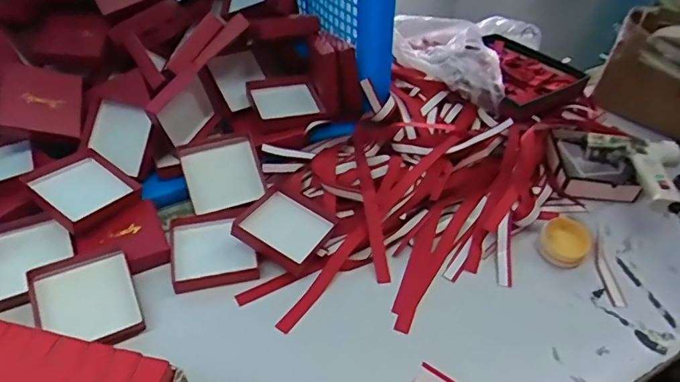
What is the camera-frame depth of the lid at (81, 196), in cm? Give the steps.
Edges: (22, 179), (140, 196)
Real span across the view ≈ 14.0 cm
Apparent span = √((140 − 22)² + (196 − 179)²) = 119 px
Focal length ≈ 500 px
Distance = focal length × real span / apparent span = 500 × 14.0 / 119 = 58.8 cm
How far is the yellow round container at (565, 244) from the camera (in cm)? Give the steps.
Edges: (538, 242), (593, 242)
Real span across the view ≈ 6.6 cm
Apparent span = 593 − 538 = 55 px
Distance = focal length × real span / apparent span = 500 × 6.6 / 55 = 60.0 cm
